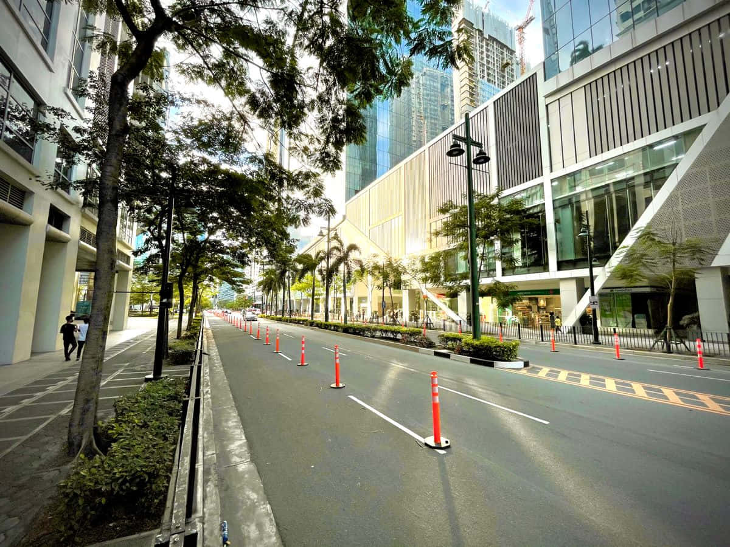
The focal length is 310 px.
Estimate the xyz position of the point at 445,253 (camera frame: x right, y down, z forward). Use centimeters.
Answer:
(716, -176, 2777)

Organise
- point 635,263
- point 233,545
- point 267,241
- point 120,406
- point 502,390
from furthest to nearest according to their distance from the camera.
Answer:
1. point 635,263
2. point 267,241
3. point 502,390
4. point 120,406
5. point 233,545

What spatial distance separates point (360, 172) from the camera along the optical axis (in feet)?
256

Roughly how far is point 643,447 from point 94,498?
7076 mm

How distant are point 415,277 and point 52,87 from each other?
3161 cm

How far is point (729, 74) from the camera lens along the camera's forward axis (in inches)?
742

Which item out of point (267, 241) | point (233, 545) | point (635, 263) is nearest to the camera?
point (233, 545)

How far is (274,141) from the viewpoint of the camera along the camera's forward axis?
23.4 feet

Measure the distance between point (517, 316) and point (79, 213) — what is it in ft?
120

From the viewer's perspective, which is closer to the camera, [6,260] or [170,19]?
[170,19]

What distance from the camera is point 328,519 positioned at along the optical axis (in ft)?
10.6

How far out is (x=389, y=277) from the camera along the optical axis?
3872cm

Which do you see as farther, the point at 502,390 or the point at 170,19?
the point at 502,390

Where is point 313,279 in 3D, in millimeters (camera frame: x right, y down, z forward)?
(-5812, 722, 35344)

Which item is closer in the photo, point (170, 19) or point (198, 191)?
point (170, 19)

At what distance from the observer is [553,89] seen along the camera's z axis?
91.4 ft

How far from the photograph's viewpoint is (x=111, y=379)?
30.2 ft

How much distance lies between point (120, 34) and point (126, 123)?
22.7 metres

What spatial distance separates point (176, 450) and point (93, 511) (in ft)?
4.16

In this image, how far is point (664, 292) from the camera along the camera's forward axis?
79.0 feet

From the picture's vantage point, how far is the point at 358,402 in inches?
280

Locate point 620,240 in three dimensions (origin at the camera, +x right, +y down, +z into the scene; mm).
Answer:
(19205, -2443, 23469)

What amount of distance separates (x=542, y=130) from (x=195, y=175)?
102 feet
